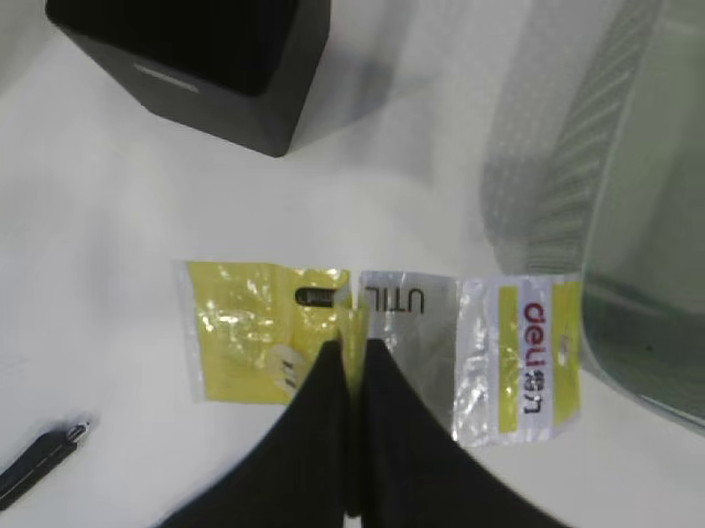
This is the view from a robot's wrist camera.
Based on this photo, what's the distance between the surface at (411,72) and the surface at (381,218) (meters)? 0.077 meters
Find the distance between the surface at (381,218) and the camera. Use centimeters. 27.6 centimeters
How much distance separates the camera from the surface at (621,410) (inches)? 10.9 inches
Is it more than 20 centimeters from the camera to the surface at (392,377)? Nope
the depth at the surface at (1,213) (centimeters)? 26.9 centimeters
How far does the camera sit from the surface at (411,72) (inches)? 11.0 inches
